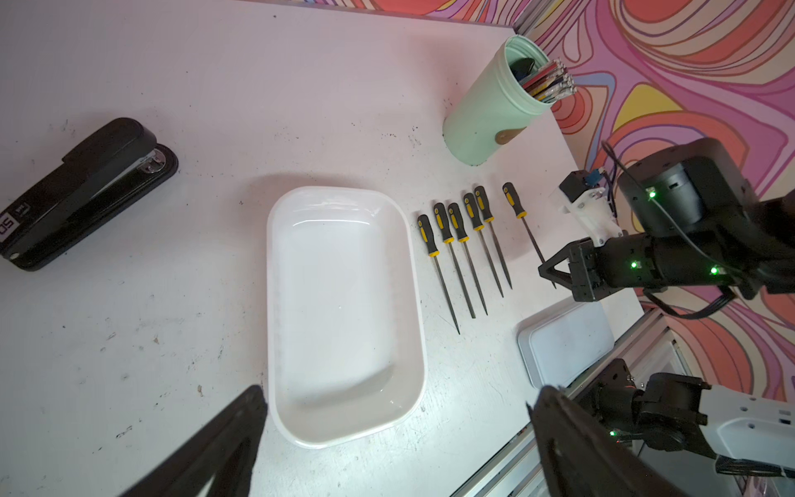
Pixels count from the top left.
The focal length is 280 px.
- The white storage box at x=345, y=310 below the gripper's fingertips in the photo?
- No
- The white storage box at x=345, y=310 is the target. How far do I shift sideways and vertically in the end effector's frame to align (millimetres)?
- Left 69 millimetres / down 143 millimetres
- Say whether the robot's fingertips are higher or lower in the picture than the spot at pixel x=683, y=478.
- Higher
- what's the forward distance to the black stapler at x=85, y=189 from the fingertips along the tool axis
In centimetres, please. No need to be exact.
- 18 centimetres
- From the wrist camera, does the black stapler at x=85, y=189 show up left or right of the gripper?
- Left
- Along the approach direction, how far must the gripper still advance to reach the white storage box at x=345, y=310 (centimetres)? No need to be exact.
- 22 centimetres
